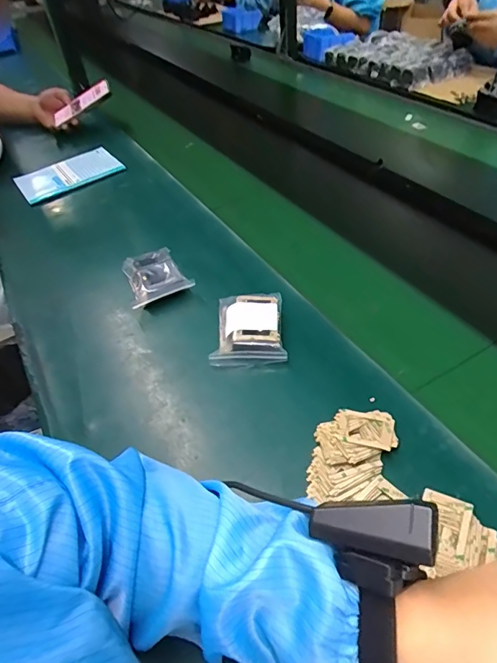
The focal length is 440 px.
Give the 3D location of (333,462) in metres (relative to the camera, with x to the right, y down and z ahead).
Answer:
(0.080, 0.123, 0.414)

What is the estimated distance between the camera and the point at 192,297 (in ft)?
2.014

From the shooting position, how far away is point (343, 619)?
9.11 inches

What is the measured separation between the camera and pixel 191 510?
0.305m

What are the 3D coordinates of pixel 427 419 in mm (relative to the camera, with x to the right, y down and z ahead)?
(181, 89, 443)

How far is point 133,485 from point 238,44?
4.327 feet

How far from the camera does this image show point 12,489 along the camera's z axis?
262 millimetres

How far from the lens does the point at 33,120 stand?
3.865 feet

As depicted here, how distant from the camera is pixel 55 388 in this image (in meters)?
0.539

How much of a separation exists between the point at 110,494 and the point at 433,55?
127.1cm

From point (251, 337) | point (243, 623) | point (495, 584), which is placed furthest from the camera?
point (251, 337)

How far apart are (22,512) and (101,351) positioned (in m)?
0.322

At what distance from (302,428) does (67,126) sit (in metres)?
1.012

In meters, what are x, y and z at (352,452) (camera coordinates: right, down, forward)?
(0.098, 0.114, 0.414)

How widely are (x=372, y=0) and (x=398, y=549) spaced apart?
5.760ft

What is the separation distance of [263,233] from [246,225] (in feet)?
0.274

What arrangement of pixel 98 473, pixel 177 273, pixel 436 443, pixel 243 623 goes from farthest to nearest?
pixel 177 273 > pixel 436 443 > pixel 98 473 > pixel 243 623

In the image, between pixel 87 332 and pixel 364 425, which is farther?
pixel 87 332

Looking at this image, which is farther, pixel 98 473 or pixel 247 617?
pixel 98 473

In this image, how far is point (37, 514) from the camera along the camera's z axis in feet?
0.852

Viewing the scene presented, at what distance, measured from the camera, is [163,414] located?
487 millimetres

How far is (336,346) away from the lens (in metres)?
0.525

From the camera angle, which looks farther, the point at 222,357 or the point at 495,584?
the point at 222,357
